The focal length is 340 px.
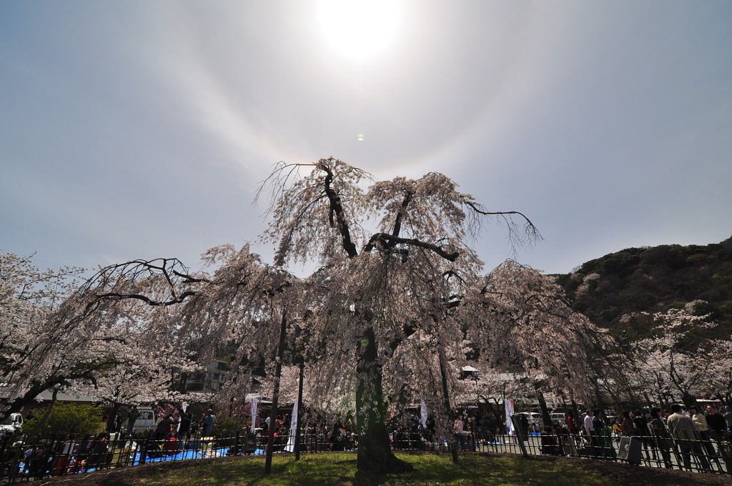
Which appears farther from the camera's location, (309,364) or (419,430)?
(419,430)

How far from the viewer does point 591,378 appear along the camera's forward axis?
11672 mm

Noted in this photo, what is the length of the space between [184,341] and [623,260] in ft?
286

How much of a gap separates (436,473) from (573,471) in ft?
14.7

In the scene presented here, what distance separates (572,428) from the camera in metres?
17.6

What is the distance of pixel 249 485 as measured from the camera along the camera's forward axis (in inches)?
370

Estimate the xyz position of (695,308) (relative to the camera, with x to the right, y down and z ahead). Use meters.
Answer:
(47.00, 9.34, 49.09)

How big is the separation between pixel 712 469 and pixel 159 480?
15639 mm

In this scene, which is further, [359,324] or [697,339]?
[697,339]

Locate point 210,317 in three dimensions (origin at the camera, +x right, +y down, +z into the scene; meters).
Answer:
(-4.83, 2.32, 10.69)

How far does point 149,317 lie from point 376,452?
8.52 meters

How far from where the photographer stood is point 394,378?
1192 centimetres

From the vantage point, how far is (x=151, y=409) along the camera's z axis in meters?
29.7

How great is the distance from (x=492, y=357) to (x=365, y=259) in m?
5.70

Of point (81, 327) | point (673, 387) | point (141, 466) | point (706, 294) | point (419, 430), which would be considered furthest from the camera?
point (706, 294)

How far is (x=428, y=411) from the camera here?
12.2 meters

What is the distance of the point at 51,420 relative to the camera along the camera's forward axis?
1838cm

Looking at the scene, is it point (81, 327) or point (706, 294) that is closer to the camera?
point (81, 327)

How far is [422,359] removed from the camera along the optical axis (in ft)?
40.5

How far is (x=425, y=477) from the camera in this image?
33.9 feet

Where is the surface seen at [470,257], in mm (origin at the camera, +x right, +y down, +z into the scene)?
(3804, 532, 12492)

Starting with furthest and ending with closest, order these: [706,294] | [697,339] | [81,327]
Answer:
[706,294] → [697,339] → [81,327]

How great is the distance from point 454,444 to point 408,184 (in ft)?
32.3
